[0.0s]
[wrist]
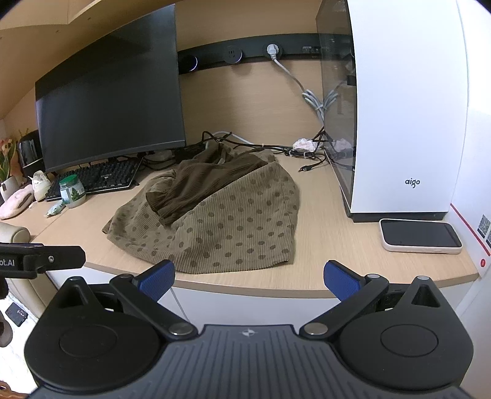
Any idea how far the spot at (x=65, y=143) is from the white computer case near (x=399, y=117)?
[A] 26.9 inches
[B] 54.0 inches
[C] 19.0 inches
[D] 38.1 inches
[D]
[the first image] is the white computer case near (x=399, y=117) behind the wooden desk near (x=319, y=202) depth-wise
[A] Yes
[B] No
[B]
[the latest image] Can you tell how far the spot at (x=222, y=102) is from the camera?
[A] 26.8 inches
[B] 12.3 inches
[A]
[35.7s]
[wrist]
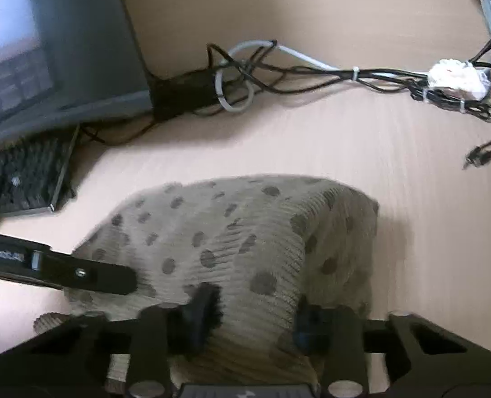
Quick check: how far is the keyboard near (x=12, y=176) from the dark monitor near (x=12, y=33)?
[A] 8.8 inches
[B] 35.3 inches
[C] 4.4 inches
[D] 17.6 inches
[A]
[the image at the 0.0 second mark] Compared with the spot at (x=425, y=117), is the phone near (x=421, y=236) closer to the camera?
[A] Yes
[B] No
[B]
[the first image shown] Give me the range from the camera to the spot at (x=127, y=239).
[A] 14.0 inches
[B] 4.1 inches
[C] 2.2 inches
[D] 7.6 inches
[A]
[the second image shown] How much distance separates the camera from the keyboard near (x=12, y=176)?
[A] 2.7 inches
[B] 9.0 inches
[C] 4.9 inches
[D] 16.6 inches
[D]
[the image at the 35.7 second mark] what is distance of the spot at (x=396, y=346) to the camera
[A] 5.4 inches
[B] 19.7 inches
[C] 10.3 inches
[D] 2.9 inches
[D]
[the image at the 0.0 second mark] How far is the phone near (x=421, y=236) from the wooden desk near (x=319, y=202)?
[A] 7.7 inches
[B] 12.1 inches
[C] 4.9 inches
[A]
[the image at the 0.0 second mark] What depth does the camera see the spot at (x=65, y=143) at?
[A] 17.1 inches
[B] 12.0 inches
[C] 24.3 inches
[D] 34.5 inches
[C]
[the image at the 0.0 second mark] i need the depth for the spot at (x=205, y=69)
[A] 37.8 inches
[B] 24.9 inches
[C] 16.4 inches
[B]
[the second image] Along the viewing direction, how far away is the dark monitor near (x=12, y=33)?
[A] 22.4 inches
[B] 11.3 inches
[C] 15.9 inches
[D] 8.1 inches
[B]
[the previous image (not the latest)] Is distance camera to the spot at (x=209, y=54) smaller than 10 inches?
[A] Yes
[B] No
[B]
